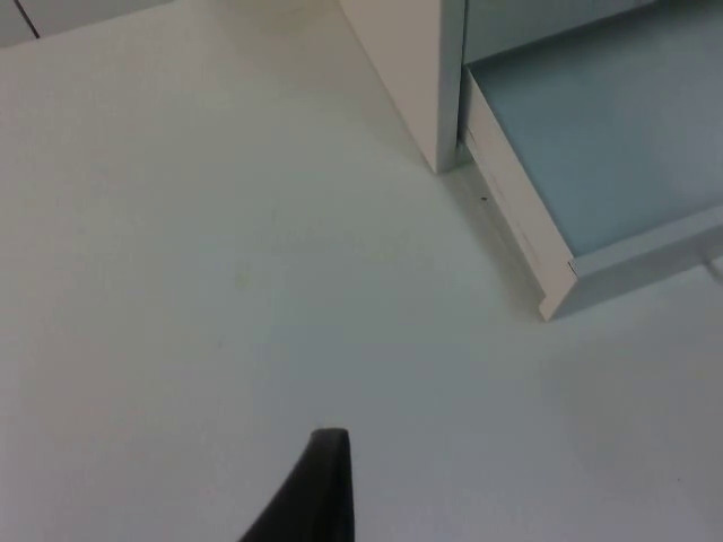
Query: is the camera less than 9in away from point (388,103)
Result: No
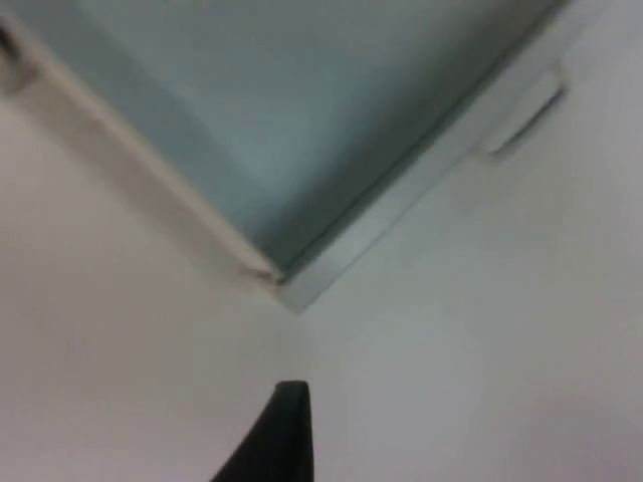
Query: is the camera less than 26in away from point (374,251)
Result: Yes
